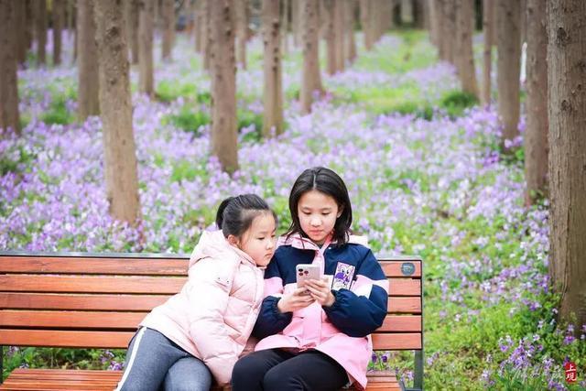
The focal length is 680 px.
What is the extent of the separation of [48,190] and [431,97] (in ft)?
35.3

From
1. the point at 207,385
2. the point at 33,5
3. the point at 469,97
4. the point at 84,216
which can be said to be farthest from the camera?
the point at 33,5

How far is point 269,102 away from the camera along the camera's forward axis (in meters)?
12.6

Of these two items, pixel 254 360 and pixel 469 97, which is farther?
pixel 469 97

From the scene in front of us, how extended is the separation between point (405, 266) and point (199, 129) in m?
8.58

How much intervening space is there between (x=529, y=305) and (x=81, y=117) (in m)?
9.46

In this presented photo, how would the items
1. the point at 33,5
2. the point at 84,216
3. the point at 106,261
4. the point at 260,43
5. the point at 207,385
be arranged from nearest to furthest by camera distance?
the point at 207,385, the point at 106,261, the point at 84,216, the point at 33,5, the point at 260,43

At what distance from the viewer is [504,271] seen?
6477mm

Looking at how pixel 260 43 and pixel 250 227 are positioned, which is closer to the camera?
pixel 250 227

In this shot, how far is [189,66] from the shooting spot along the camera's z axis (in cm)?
2400

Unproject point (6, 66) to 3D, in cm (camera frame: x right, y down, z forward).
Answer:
(-476, -215, 1138)

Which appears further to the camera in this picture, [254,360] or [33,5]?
[33,5]

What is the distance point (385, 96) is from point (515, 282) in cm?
1235

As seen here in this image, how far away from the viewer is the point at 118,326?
4.11 m

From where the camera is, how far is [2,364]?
418 centimetres

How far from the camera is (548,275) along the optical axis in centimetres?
542

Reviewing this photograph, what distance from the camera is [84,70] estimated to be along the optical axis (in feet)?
41.6

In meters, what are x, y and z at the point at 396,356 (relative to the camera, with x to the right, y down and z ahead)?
(0.82, 1.28, 5.43)

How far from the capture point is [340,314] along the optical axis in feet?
11.7

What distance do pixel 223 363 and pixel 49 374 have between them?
1.09 metres

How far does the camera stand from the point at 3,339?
4.14 metres

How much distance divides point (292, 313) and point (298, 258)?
1.10 feet

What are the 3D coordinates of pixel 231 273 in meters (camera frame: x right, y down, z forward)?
(-0.33, 0.42, 3.69)
